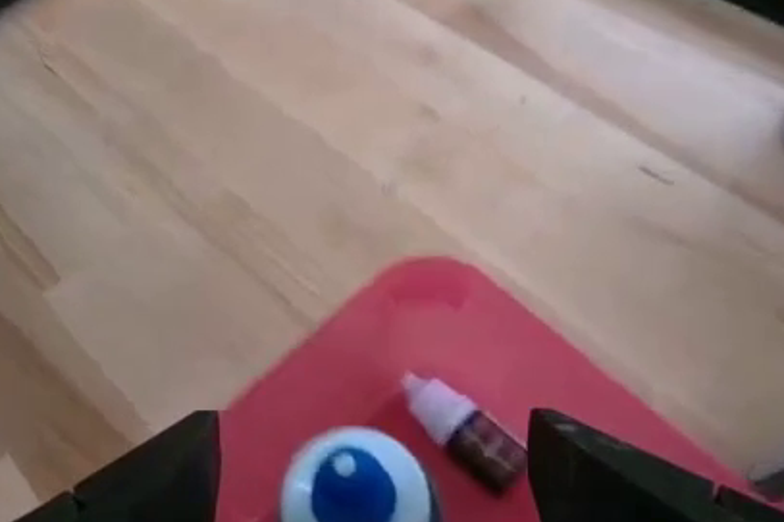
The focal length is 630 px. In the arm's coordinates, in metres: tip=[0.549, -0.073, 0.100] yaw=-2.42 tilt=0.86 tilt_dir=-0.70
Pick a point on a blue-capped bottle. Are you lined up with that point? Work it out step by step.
Blue-capped bottle: at (361, 511)
Where the gripper would land, going straight down: (386, 442)
Offset right in the image ~ -0.004 m
Offset up in the image ~ -0.012 m
Image right, in the arm's axes = (cos(yaw), sin(yaw)) = (cos(-2.42), sin(-2.42)) = (-0.751, -0.661)
Image up, in the arm's axes = (-sin(yaw), cos(yaw)) = (0.661, -0.751)
Move = offset right * image right + offset up * image up = -0.004 * (-0.751, -0.661) + (-0.012) * (0.661, -0.751) = (-0.005, 0.012) m
Goal = tip + move = (0.549, -0.073) + (-0.005, 0.012) = (0.544, -0.061) m
Length of the move = sqrt((-0.005)**2 + 0.012**2) = 0.013 m
Lined up (within 0.02 m)? 0.013 < 0.02, so yes
